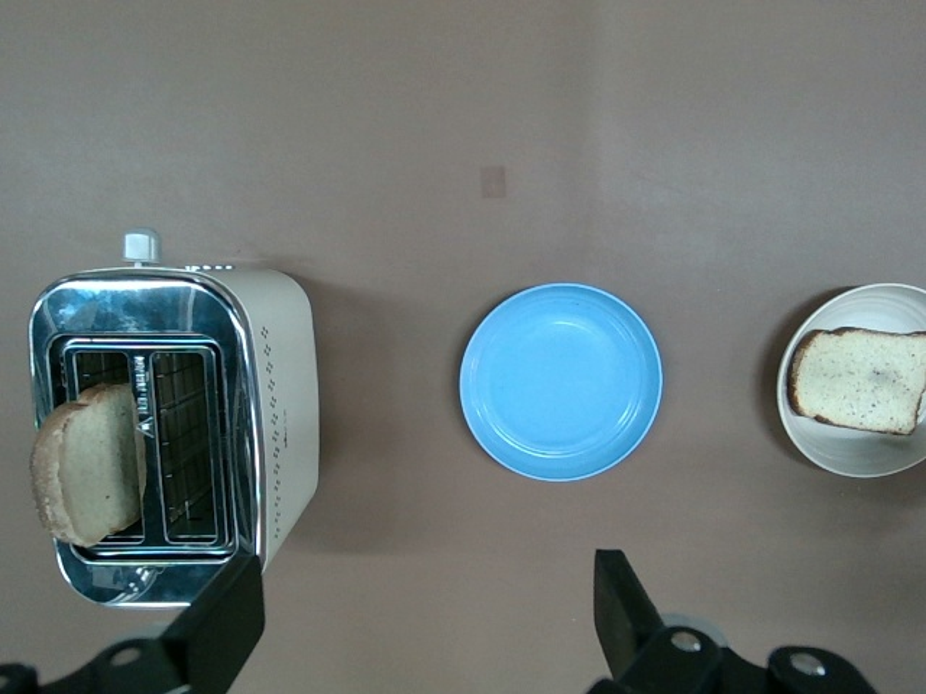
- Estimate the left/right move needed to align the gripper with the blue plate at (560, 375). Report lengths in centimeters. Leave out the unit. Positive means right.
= +10.3
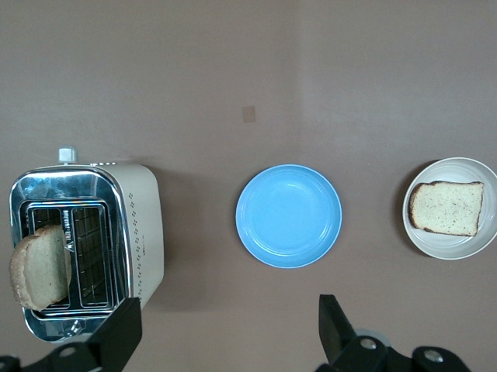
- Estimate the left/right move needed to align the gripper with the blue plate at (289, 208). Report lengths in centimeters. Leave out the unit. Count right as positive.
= +8.3
